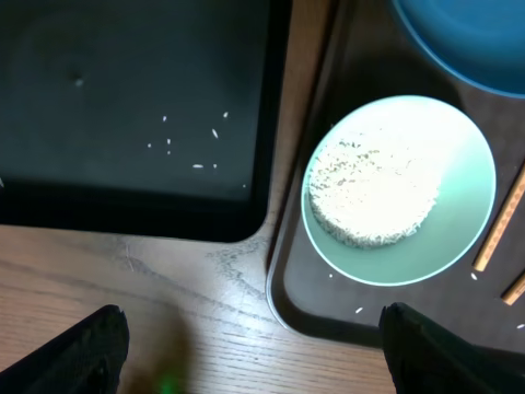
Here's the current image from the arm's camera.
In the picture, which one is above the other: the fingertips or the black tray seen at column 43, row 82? The black tray seen at column 43, row 82.
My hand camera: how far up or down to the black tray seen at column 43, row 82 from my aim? 3.8 centimetres up.
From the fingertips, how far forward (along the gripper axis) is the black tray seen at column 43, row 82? 17.5 centimetres.
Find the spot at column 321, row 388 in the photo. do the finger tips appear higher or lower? Higher.
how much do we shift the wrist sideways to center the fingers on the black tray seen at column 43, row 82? 13.9 centimetres left.
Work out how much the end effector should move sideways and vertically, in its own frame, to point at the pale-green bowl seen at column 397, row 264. 10.3 centimetres right; 7.8 centimetres down.
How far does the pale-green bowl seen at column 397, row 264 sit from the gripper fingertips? 18.4 centimetres.
